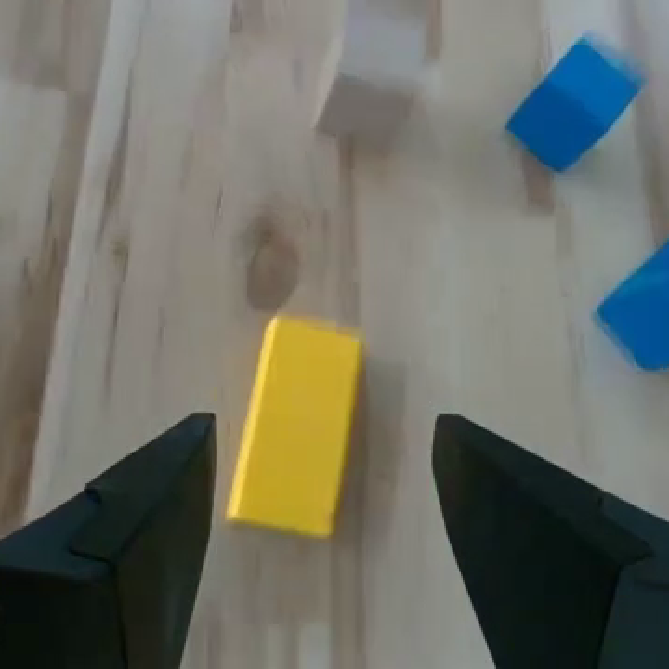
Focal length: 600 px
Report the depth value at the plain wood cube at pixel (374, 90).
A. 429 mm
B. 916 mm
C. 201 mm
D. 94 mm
C
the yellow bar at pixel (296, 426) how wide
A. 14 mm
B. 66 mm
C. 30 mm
C
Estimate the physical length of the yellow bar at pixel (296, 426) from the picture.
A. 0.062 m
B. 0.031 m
A
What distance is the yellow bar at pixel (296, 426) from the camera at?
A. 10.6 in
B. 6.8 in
B
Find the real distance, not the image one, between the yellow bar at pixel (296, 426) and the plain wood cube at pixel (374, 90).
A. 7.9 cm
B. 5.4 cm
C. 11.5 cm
C
